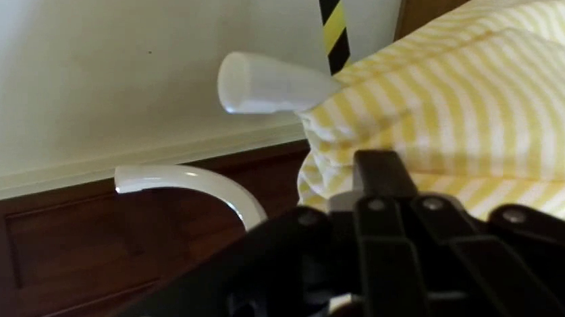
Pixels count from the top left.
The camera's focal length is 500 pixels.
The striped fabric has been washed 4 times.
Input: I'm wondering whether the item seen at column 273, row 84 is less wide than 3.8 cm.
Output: yes
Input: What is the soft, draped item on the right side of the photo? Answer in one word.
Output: Cloth
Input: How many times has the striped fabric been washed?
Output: The striped fabric has been washed 4 times.
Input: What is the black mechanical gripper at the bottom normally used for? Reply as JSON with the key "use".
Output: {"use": "grasping and holding objects"}
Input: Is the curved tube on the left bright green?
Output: No, it's white.
